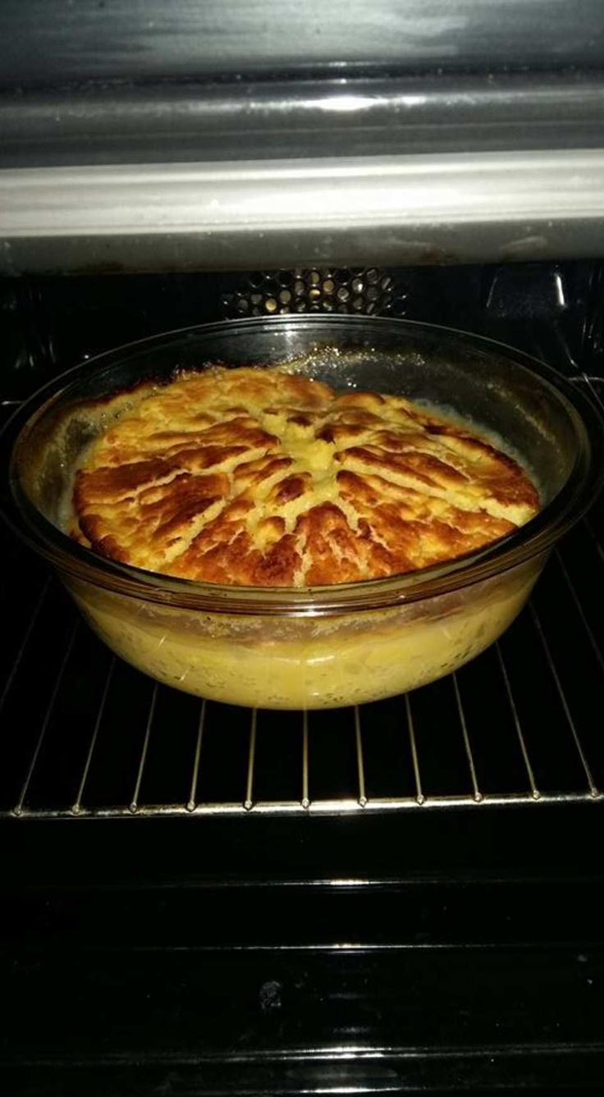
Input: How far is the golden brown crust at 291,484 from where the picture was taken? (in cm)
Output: 69.7 centimeters
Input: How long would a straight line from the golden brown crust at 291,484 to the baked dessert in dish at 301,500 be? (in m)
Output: 0.010 meters
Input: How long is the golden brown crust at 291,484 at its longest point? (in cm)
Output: 21.9 centimeters
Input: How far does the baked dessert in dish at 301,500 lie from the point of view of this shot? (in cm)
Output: 69.2 centimeters
